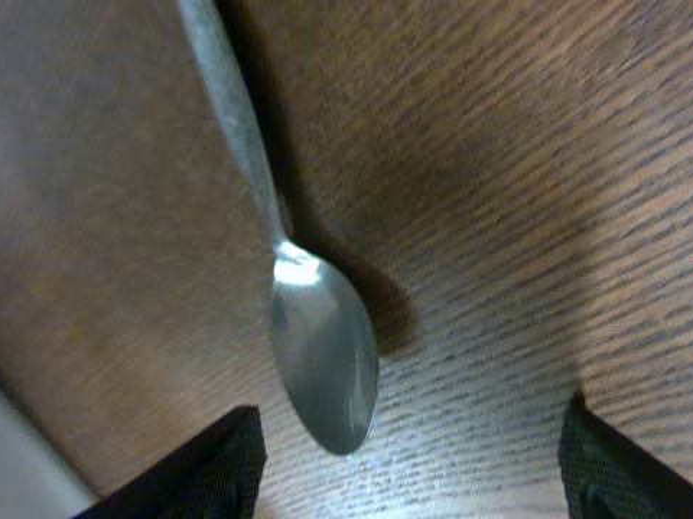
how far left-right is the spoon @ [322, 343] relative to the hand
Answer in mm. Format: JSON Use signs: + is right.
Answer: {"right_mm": -19}
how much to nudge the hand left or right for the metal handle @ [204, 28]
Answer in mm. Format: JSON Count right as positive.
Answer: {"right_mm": -40}
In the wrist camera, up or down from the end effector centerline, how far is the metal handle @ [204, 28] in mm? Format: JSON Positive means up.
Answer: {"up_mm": 74}
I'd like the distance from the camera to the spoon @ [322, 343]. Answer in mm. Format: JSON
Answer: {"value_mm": 107}
